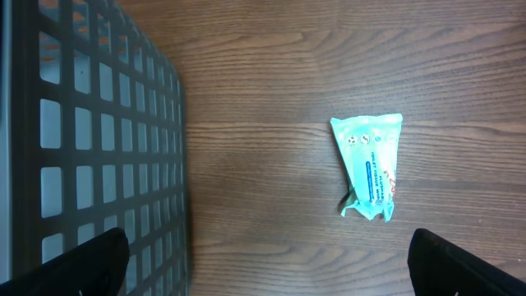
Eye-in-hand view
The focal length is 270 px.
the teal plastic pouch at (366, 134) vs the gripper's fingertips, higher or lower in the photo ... higher
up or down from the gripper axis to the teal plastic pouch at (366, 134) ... down
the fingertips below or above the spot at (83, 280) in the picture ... above
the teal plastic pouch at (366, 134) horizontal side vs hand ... right
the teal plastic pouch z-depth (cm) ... 32.7
